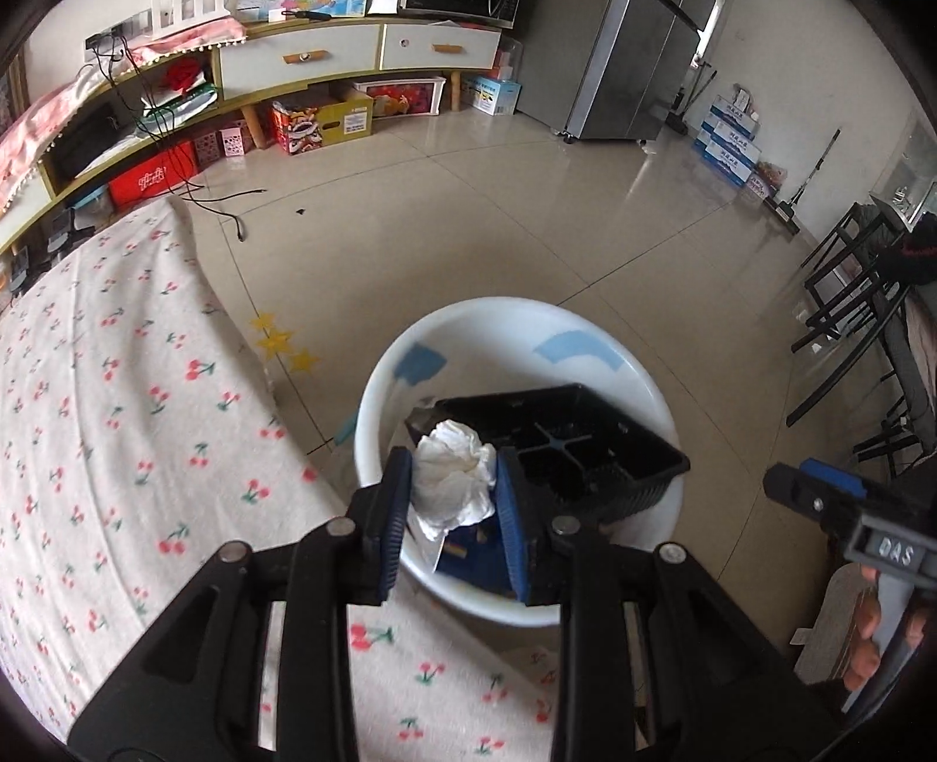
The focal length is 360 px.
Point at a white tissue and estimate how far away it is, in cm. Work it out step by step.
Location: (454, 469)
Edges: (451, 529), (455, 422)
Span in the image = √((455 − 451)² + (529 − 422)²) = 107 px
Physical span ≈ 3.7 cm
Distance from the camera = focal length × physical span / span in the image = 360 × 3.7 / 107 = 12.4 cm
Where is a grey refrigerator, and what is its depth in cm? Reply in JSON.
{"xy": [574, 80], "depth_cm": 96.1}
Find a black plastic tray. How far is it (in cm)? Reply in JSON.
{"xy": [616, 451], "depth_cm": 20.0}
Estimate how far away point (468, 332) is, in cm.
22.9
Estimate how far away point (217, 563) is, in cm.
5.8
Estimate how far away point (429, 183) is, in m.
0.822
